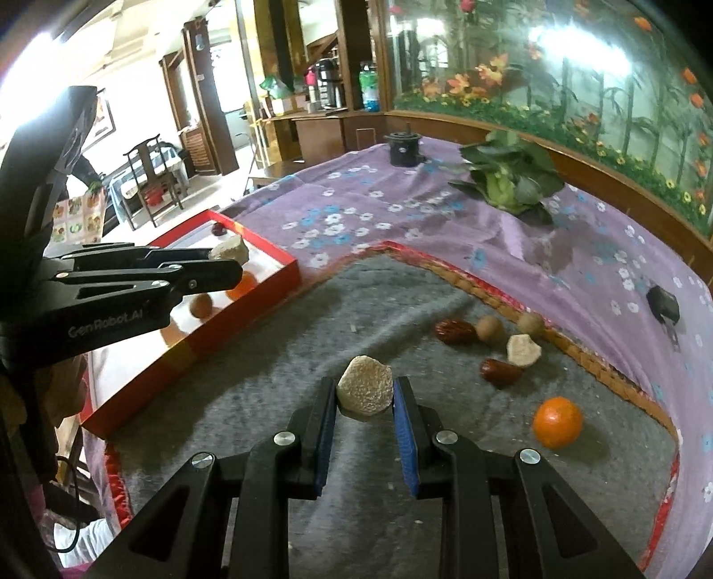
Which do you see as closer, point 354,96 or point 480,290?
point 480,290

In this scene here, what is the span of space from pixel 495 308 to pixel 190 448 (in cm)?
26.4

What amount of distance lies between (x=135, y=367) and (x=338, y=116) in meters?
1.517

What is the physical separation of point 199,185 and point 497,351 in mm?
3986

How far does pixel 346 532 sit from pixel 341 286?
0.198 metres

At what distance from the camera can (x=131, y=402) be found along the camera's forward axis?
16.2cm

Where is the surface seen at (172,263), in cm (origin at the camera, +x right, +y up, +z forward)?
(-9.6, 2.7, 11.5)

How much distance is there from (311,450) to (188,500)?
0.038 metres

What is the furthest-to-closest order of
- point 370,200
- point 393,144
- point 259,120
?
1. point 259,120
2. point 393,144
3. point 370,200

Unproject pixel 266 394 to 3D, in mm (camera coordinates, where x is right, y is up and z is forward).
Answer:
(-67, -55, 184)

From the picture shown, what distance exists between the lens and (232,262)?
14.9 centimetres

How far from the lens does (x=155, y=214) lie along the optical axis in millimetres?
2496

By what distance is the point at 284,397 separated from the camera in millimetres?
182

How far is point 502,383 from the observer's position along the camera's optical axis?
0.168 m

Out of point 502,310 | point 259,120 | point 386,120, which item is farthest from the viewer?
point 259,120

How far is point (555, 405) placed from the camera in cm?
13.2

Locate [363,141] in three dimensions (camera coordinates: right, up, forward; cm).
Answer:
(2.6, 97.8, 131.3)

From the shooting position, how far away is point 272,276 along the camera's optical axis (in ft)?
0.751

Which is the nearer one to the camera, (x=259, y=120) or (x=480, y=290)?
(x=480, y=290)

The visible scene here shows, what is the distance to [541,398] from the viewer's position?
16.0cm

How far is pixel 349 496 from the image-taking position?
0.136 m

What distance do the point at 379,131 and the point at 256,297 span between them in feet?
4.774

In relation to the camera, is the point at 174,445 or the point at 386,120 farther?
the point at 386,120
